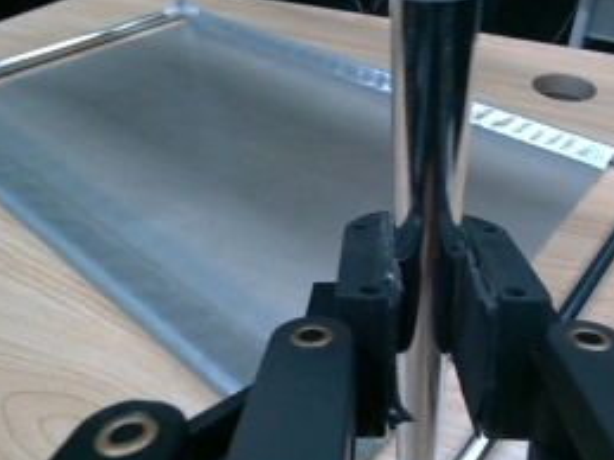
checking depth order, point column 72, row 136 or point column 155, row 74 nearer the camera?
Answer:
point column 72, row 136
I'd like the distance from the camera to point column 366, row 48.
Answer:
46.6 cm
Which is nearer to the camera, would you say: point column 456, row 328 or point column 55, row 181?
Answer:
point column 456, row 328
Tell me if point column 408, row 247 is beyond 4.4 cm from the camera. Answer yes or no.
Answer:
yes
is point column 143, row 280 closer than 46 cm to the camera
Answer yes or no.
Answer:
yes
